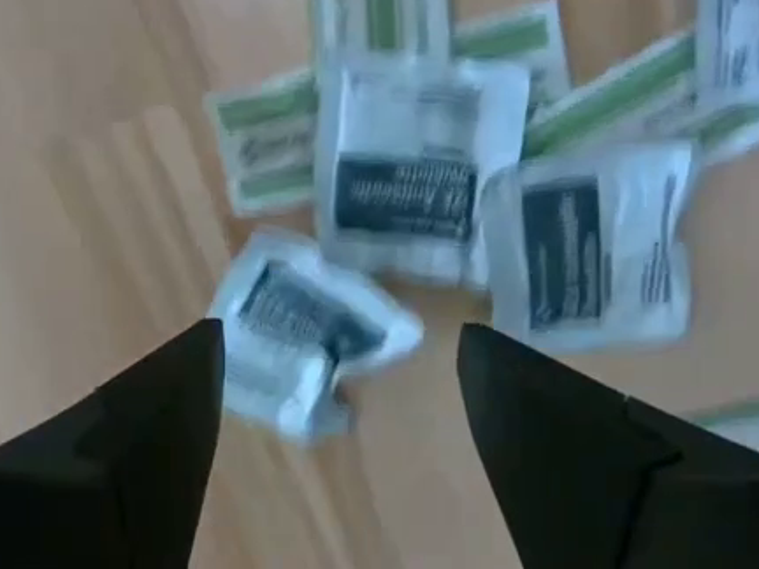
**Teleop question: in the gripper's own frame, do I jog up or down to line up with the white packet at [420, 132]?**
up

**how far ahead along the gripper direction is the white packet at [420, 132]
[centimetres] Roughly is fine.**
5

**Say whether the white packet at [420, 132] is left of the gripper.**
No

